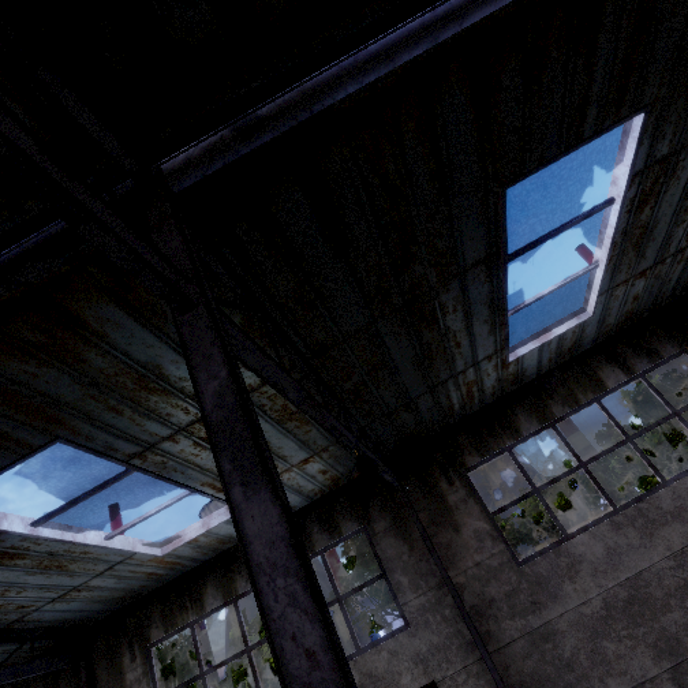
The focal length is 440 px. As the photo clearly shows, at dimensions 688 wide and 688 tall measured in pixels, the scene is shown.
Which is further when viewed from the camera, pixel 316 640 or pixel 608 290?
pixel 608 290

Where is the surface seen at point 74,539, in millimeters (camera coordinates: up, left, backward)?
(-3190, 4368, -7205)

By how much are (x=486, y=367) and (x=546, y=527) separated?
2221 cm

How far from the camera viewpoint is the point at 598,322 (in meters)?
9.03

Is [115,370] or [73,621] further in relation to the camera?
[73,621]

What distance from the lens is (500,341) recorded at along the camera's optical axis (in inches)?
313

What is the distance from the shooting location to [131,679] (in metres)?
9.56

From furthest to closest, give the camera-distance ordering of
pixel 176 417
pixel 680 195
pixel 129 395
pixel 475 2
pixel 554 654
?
pixel 554 654, pixel 680 195, pixel 176 417, pixel 129 395, pixel 475 2

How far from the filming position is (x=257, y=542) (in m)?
2.04

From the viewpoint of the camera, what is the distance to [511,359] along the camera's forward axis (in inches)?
339

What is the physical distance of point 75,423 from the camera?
5285mm

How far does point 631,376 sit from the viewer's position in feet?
30.6

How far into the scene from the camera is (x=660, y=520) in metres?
8.10

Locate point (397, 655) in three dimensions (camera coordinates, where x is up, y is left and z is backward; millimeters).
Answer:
(-6038, -1048, -8383)

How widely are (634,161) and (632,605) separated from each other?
7.53 meters

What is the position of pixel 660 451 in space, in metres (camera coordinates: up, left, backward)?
(-6.54, -19.19, -25.92)

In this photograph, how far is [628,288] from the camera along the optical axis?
8402 mm

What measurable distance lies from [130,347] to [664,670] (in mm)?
9795

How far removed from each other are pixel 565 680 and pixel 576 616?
1.04m

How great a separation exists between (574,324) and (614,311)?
1171mm

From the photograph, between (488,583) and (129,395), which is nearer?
(129,395)

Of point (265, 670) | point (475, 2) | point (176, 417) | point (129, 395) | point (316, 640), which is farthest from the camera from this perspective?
point (265, 670)

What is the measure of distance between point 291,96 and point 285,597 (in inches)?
134
